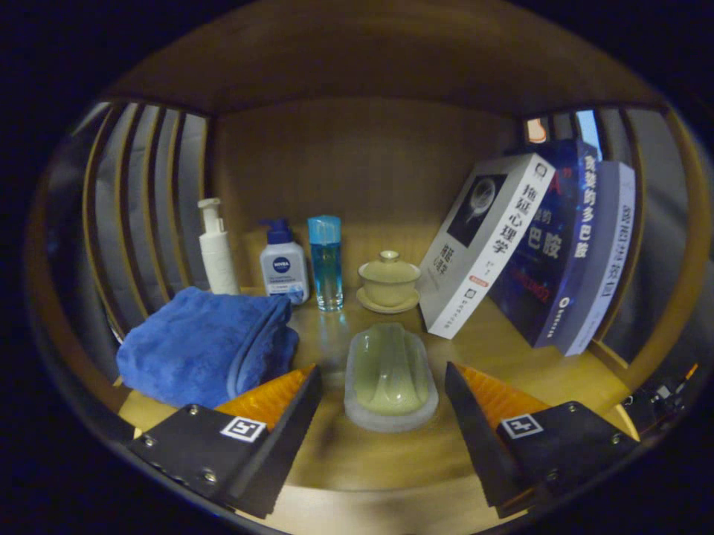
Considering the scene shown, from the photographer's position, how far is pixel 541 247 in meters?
0.214

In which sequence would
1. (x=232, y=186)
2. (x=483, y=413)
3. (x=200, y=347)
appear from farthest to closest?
(x=232, y=186), (x=200, y=347), (x=483, y=413)

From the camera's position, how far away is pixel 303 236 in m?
0.379

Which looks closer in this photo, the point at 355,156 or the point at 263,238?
the point at 355,156

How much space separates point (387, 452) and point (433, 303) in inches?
7.84

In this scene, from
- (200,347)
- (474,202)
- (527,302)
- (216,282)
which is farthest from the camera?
(216,282)

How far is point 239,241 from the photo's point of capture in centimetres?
38.3

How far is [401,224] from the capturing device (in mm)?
376

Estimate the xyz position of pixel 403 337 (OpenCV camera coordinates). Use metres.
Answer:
(0.039, 0.069, 0.198)

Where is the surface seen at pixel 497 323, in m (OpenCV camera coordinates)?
(0.186, 0.086, 0.278)

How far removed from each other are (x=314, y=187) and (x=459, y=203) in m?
0.221

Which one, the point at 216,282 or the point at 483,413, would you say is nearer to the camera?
the point at 483,413

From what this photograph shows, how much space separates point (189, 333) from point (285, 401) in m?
0.145

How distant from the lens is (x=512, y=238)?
0.666 ft

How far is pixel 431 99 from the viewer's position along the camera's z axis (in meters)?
0.287

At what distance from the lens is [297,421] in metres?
0.090

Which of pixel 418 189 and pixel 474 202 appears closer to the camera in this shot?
pixel 474 202

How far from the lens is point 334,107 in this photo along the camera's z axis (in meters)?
0.298

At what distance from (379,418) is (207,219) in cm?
32.6

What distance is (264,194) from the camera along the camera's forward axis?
1.159ft

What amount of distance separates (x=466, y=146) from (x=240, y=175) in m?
0.369

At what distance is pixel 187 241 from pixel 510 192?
1.355 ft

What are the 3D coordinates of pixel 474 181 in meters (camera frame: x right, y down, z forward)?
(0.168, -0.148, 0.306)
